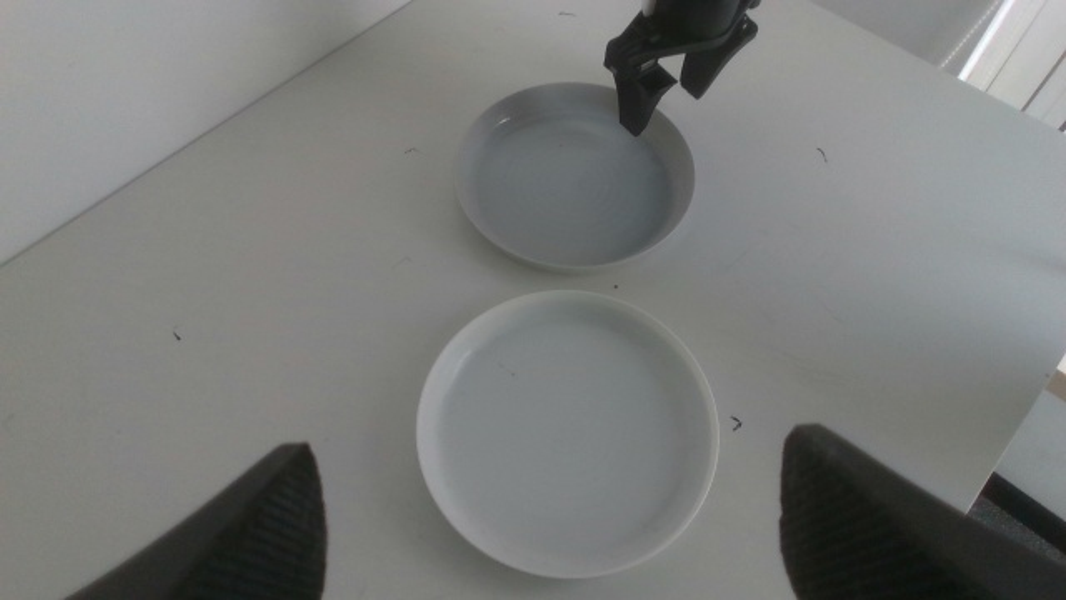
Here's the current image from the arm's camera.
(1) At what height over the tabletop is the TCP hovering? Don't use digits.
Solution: thirty-four centimetres
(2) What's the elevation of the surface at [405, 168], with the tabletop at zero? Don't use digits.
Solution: zero centimetres
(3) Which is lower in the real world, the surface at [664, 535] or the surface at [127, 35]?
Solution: the surface at [664, 535]
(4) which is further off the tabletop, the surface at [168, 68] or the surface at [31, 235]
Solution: the surface at [168, 68]
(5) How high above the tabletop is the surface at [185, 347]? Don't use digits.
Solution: zero centimetres
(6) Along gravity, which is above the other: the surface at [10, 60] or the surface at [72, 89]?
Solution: the surface at [10, 60]
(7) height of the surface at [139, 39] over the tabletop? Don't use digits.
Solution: twelve centimetres
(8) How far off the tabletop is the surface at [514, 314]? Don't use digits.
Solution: two centimetres
